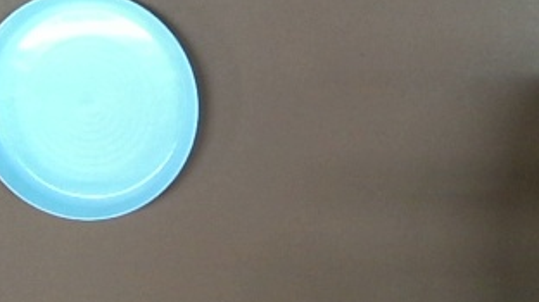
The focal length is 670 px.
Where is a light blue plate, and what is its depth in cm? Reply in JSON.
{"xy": [87, 102], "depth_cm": 54.4}
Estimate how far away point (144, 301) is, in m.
0.57
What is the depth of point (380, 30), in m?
0.52
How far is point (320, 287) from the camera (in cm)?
55.4
